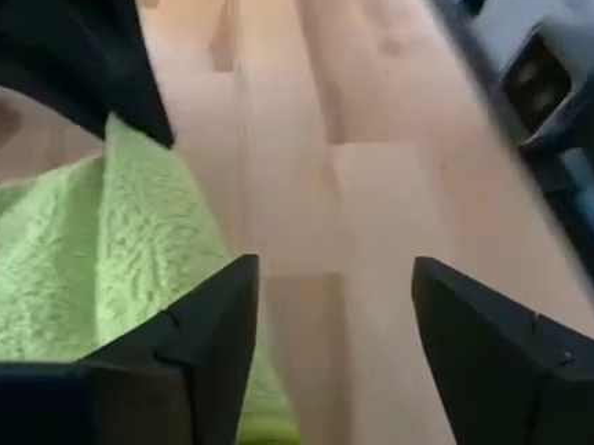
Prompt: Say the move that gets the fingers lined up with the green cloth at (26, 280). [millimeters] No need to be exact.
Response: Left 103 millimetres, down 20 millimetres.

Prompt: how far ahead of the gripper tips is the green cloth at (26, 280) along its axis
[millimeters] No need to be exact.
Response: Around 34 millimetres.

